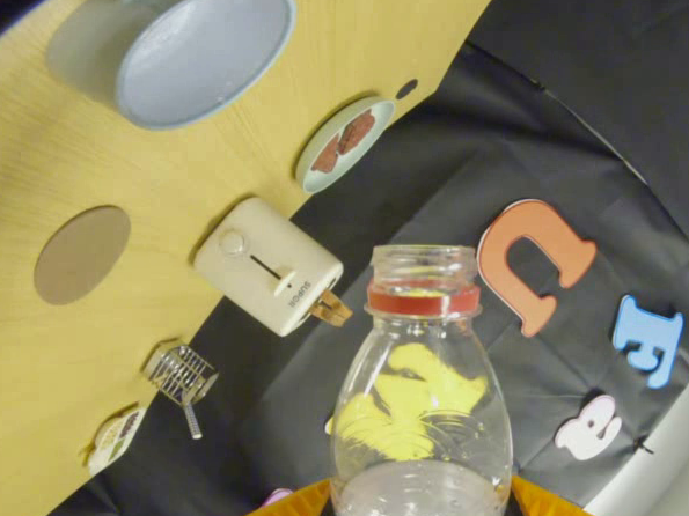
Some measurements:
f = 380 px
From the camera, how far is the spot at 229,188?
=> The spot at 229,188 sits about 16.9 in away.
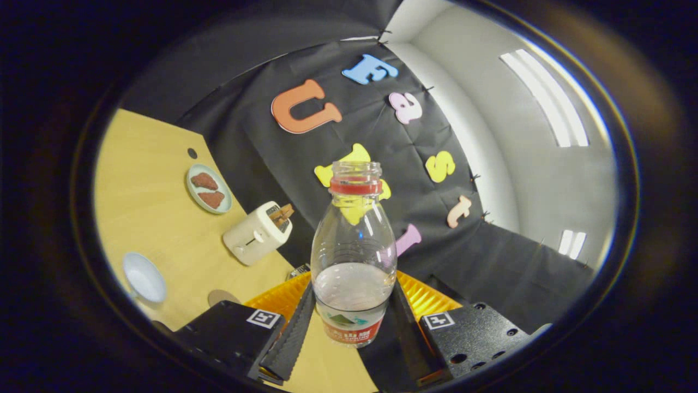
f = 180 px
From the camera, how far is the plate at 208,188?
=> The plate at 208,188 sits about 17.6 in away.
